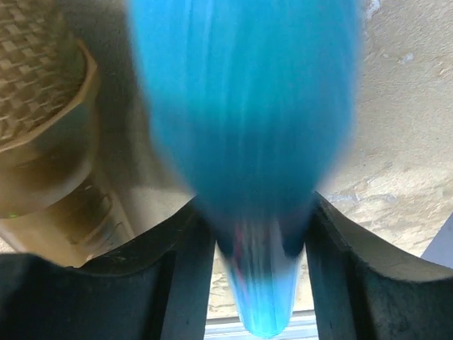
Query: how much distance between gripper fingers and the gold microphone
(in centimetres) A rough figure will do.
Result: 10
